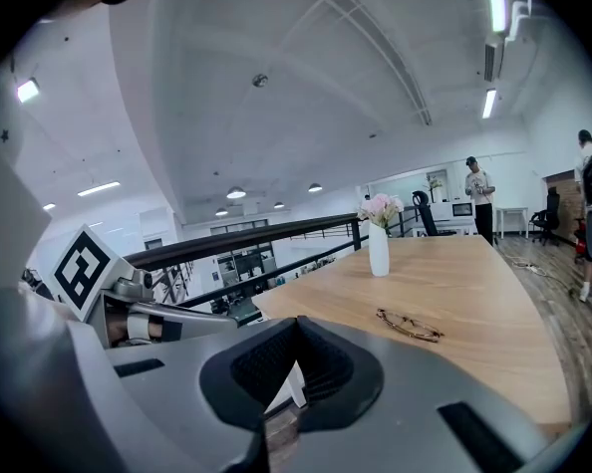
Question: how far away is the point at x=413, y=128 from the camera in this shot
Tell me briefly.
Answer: Depth: 3.25 meters.

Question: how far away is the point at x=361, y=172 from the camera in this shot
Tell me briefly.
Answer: Depth: 4.95 meters.

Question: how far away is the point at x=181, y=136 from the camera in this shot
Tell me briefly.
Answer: Depth: 2.27 meters.

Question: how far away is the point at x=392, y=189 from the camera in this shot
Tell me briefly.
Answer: Depth: 4.65 meters.

